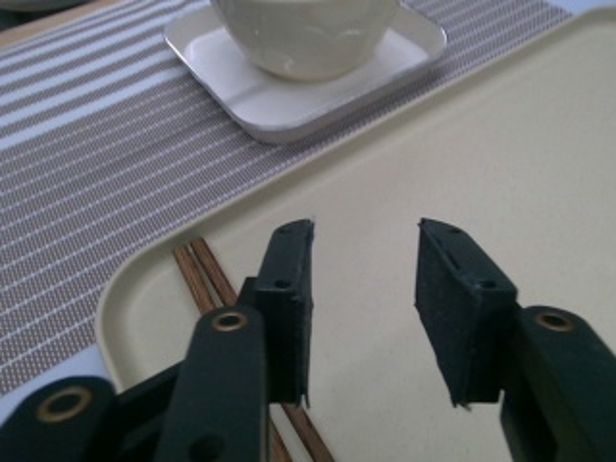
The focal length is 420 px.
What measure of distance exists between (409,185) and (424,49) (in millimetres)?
118

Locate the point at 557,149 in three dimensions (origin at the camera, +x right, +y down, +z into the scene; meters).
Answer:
(0.134, -0.044, 0.219)

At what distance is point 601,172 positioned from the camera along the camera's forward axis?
208 millimetres

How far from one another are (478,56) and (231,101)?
0.17 meters

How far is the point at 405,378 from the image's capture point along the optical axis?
0.16m

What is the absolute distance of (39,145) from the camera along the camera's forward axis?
253mm

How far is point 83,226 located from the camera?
214 millimetres

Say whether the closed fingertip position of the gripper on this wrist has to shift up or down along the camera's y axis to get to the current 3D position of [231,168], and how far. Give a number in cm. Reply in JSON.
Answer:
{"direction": "up", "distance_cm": 4.2}

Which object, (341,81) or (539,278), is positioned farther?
(341,81)

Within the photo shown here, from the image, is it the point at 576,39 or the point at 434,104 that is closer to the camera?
the point at 434,104

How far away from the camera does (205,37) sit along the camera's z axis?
30.6 centimetres

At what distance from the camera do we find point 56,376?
170 millimetres

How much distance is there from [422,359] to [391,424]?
27mm

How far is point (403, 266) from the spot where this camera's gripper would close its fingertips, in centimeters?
7.8

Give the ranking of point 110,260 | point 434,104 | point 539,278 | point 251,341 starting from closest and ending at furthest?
point 251,341 < point 539,278 < point 110,260 < point 434,104

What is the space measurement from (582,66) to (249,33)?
0.21 metres

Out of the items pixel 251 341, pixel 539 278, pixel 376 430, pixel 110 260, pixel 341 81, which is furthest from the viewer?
pixel 341 81

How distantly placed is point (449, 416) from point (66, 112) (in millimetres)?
277

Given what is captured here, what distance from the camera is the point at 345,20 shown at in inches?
8.36

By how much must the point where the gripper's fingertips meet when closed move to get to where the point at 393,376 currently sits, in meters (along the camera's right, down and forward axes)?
(0.019, 0.048, 0.045)

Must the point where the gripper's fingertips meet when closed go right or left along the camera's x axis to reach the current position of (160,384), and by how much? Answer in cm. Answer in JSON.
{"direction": "left", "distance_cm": 3.7}

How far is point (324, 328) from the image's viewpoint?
171 millimetres

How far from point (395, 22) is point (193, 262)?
0.22 m

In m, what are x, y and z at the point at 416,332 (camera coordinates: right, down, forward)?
(0.044, 0.041, 0.167)

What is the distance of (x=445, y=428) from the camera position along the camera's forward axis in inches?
5.75

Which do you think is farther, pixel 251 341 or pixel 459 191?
pixel 459 191

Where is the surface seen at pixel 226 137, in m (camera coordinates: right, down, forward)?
(-0.047, -0.054, 0.245)
